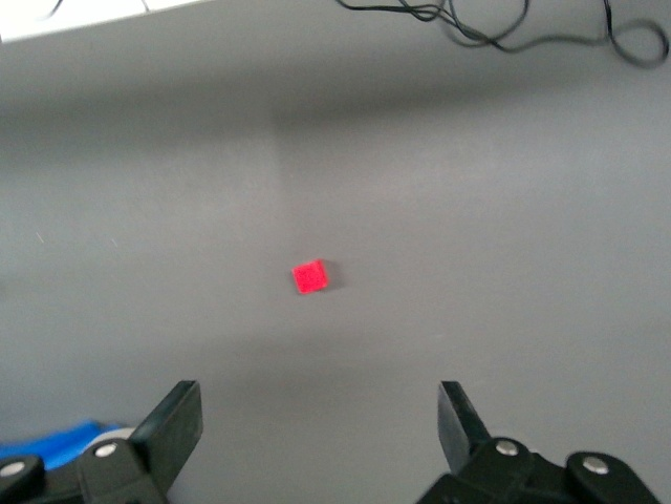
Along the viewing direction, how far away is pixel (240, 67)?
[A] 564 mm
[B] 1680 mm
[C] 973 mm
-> A
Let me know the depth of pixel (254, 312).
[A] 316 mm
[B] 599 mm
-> B
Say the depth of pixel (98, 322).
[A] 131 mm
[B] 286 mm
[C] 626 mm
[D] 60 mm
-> C
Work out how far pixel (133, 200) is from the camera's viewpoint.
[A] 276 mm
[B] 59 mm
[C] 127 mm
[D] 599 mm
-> D
